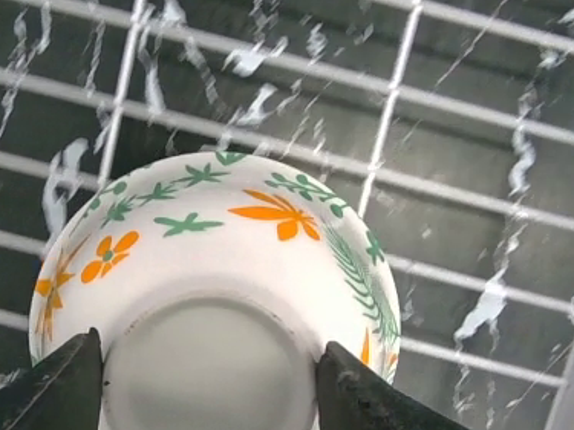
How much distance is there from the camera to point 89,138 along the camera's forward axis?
0.770 ft

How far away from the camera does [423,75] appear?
24.3 centimetres

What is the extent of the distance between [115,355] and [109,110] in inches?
5.13

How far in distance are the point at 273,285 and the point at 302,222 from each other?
0.019m

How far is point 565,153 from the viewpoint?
0.249m

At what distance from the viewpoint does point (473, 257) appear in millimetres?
249

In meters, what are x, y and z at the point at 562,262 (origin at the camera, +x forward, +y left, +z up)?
(0.252, -0.109, -0.020)

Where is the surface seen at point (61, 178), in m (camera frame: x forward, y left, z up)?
(0.235, 0.090, 0.015)

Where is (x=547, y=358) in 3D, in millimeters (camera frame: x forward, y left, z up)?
(254, -106, -59)

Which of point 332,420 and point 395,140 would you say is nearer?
point 332,420

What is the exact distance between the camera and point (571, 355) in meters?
0.255

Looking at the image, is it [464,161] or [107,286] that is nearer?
[107,286]

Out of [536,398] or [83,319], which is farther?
[536,398]

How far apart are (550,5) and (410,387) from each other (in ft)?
0.515

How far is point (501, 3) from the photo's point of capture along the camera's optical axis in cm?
24.3

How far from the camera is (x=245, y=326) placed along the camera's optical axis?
0.133 metres

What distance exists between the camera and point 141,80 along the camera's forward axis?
0.235 meters

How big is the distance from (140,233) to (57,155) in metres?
0.113

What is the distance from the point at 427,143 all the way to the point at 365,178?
2.7 cm

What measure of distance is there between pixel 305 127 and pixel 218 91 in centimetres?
3.7

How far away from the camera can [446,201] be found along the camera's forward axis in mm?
247
